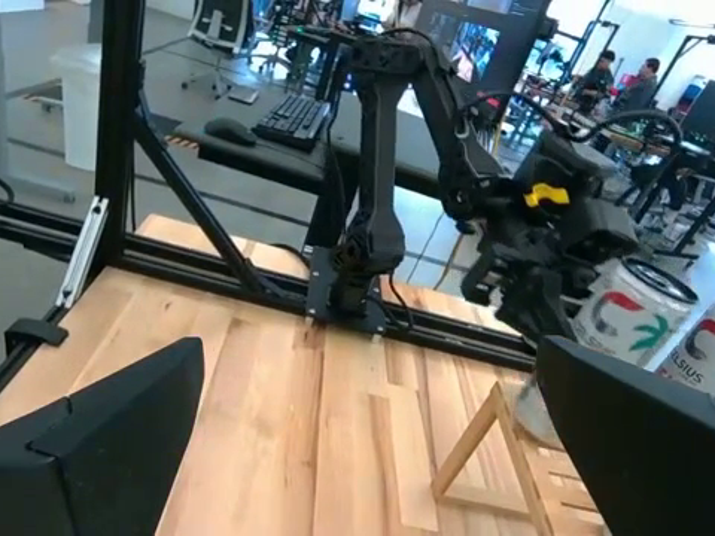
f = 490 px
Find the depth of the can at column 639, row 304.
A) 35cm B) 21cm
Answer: A) 35cm
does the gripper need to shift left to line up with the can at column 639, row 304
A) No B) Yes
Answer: A) No
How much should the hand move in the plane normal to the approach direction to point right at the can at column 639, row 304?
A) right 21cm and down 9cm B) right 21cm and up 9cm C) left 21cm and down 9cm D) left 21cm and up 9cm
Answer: A) right 21cm and down 9cm
